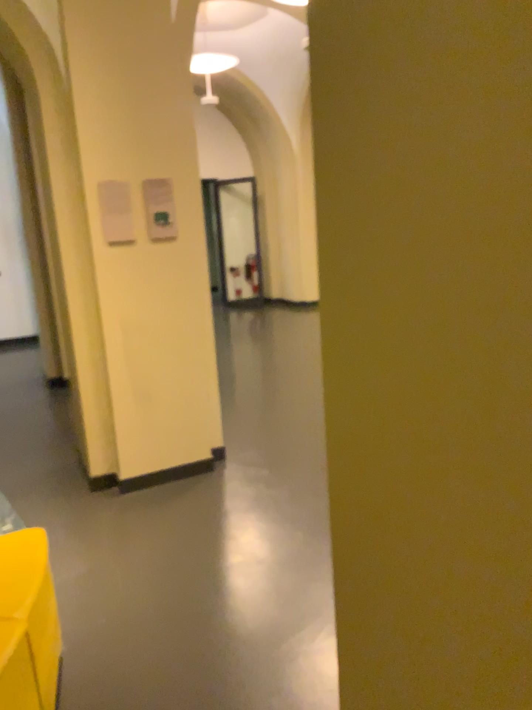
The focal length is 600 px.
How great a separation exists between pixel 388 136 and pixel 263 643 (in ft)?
6.51

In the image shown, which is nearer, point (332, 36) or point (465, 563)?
point (465, 563)

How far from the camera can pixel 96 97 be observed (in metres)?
2.99

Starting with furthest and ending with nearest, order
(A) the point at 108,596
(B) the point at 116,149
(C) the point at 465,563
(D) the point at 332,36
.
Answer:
(B) the point at 116,149 > (A) the point at 108,596 > (D) the point at 332,36 > (C) the point at 465,563

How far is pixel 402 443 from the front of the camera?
1.95 ft

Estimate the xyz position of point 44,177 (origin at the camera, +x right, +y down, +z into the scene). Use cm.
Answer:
(-118, -90, 319)

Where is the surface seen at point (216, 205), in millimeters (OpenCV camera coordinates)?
(-285, -831, 3506)

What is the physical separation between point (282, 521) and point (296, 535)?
15cm

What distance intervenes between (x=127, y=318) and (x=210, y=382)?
2.11 ft

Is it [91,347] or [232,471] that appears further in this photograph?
[232,471]

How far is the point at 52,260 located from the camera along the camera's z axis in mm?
3303

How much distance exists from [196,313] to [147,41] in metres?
1.44

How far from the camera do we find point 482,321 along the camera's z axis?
47cm

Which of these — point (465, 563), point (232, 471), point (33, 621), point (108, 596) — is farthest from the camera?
point (232, 471)

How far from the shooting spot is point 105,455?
339 cm

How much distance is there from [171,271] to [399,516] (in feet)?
9.33

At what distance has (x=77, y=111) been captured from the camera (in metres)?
3.02

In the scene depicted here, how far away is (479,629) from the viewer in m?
0.52

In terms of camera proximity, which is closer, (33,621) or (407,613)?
(407,613)

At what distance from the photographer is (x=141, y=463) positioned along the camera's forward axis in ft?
11.3

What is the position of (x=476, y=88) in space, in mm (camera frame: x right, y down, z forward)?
(156, -190, 440)

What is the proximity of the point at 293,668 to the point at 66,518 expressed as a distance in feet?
5.32

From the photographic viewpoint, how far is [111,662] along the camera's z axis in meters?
2.06
